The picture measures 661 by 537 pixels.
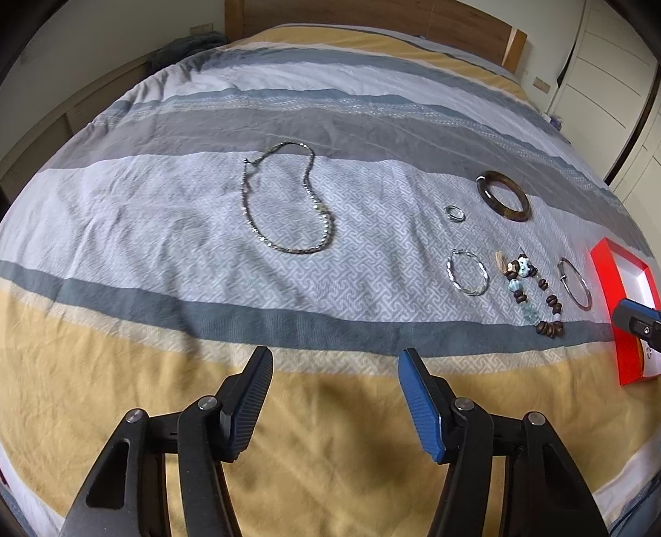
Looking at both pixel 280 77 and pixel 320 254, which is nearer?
pixel 320 254

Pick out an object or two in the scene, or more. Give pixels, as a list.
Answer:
- small silver ring [454, 213]
- twisted silver hoop [466, 271]
- red box [610, 275]
- silver chain necklace [286, 199]
- beaded bracelet [535, 294]
- wooden headboard [372, 20]

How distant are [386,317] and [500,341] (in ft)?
0.30

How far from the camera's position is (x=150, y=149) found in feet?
0.85

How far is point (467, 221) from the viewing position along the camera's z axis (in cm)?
22.1

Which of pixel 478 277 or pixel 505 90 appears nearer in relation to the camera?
pixel 478 277

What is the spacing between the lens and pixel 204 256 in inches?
6.85

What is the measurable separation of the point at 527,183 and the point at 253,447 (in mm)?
435

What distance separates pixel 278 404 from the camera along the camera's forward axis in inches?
4.98

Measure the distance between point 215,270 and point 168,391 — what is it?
8.7cm

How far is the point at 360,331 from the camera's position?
0.510 feet

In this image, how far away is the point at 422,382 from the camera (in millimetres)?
85

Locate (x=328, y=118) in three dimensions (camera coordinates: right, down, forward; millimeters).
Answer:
(-4, -215, 331)

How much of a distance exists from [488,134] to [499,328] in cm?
40.7

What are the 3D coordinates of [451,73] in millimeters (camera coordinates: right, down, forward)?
(526, -878, 829)

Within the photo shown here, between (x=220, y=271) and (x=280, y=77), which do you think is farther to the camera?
(x=280, y=77)

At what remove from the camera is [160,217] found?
19.2 cm

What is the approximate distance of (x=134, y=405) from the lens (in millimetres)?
107
